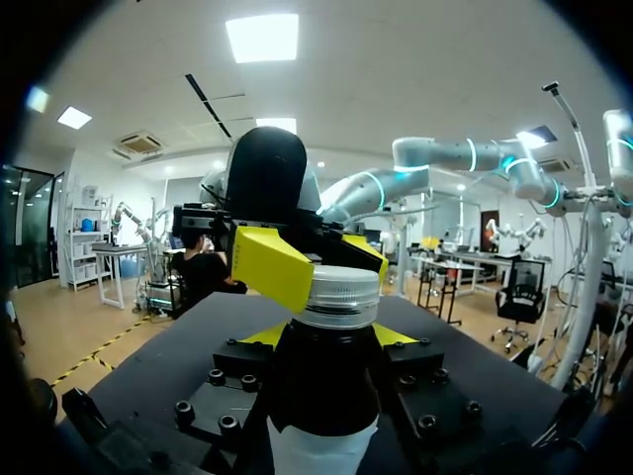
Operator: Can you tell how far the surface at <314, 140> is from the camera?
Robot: 291.4 centimetres.
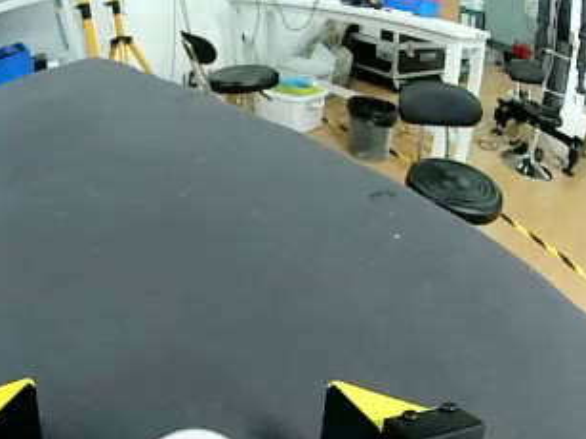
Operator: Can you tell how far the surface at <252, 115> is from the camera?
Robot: 40.5 centimetres.
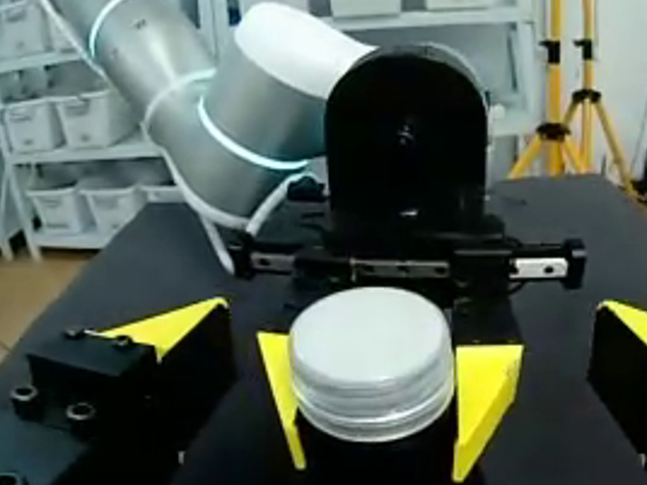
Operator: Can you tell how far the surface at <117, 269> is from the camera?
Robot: 56.6 centimetres.
